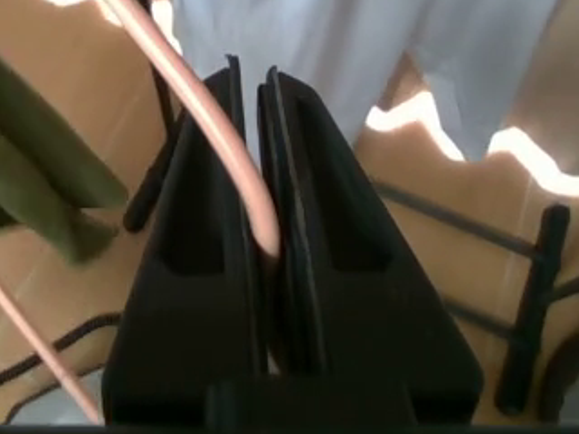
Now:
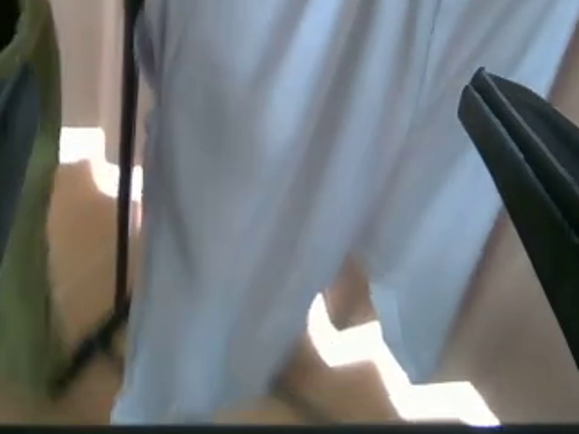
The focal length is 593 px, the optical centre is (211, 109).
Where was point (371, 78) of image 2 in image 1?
out of view
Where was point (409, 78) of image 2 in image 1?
out of view
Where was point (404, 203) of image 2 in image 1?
out of view
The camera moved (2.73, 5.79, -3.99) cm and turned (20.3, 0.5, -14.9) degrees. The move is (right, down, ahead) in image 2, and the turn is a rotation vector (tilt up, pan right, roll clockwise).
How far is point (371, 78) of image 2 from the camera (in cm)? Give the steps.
Match in image 1: out of view, so can't triangulate
Depth ≈ 49.7 cm
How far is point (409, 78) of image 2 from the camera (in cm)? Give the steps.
Match in image 1: out of view, so can't triangulate
Depth ≈ 50.7 cm
